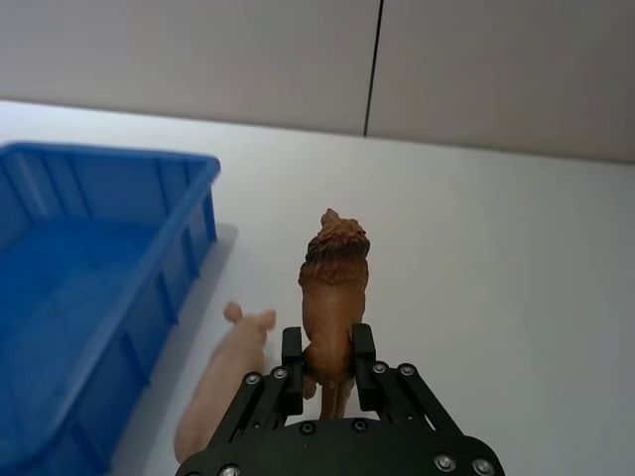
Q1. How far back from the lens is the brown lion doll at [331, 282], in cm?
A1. The scene depth at the brown lion doll at [331, 282] is 16.9 centimetres.

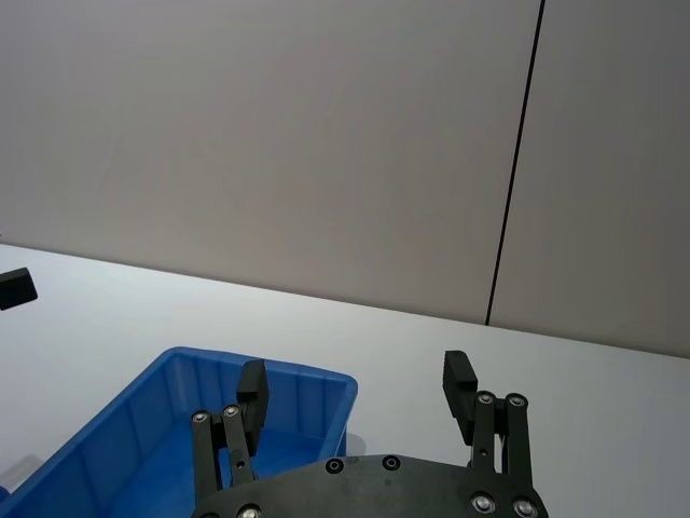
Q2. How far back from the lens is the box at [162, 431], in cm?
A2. The scene depth at the box at [162, 431] is 37.4 centimetres.

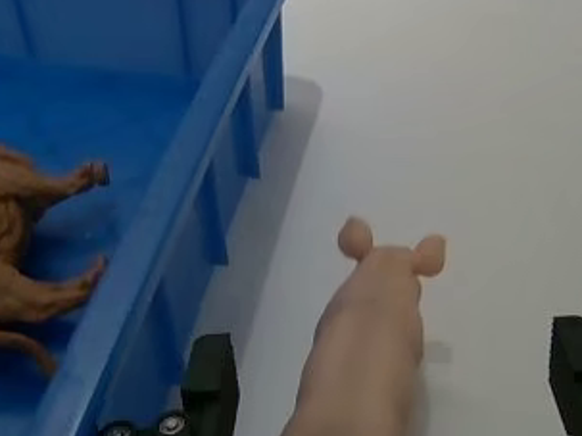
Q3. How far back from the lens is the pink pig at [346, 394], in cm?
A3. The scene depth at the pink pig at [346, 394] is 17.3 centimetres.

